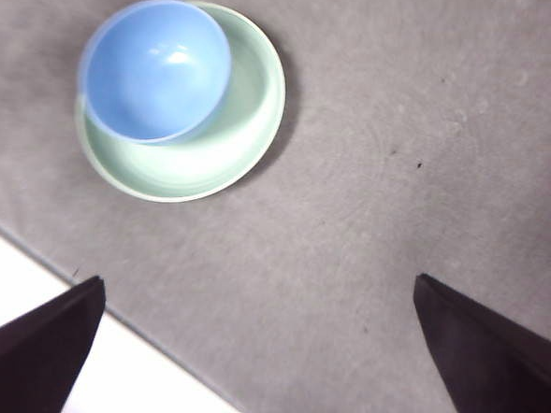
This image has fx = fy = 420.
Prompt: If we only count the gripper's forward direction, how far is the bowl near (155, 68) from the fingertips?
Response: 327 millimetres.

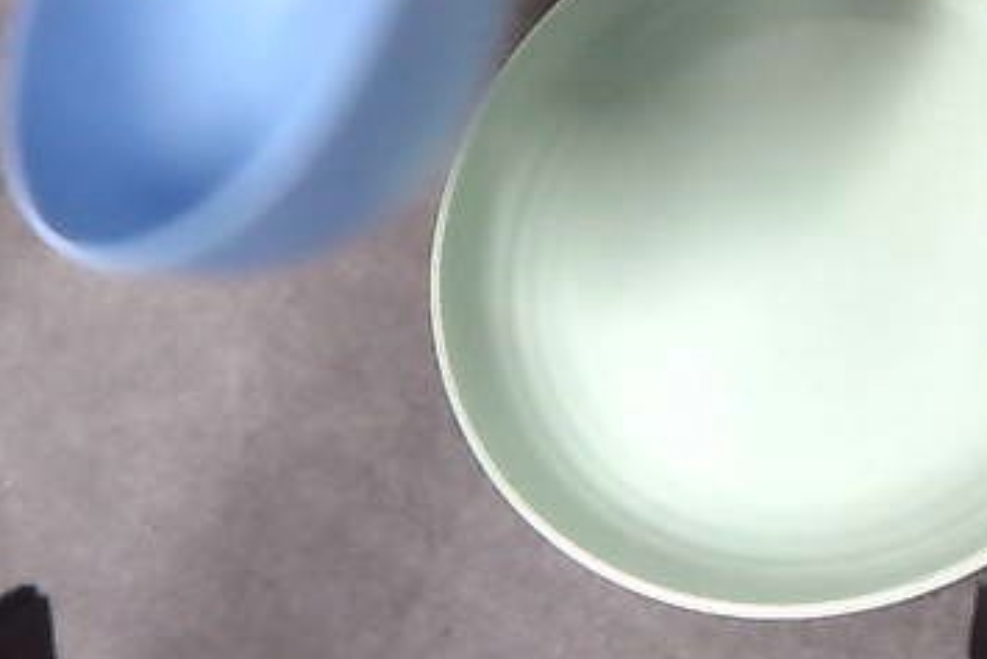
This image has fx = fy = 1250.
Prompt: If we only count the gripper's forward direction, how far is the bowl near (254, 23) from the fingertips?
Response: 268 millimetres.

